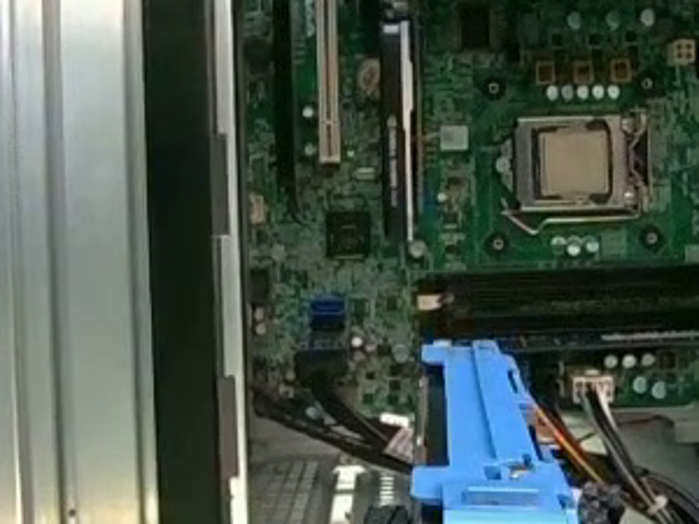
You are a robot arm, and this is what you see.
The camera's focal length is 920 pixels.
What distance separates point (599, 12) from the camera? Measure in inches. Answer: 16.8 in
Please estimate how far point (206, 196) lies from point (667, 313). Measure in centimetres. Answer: 24.7 cm
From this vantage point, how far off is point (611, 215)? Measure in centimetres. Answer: 43.2 cm
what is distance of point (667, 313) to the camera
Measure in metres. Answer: 0.432 m
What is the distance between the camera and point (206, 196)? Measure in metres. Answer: 0.288 m
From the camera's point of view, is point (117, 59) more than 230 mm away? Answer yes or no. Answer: Yes
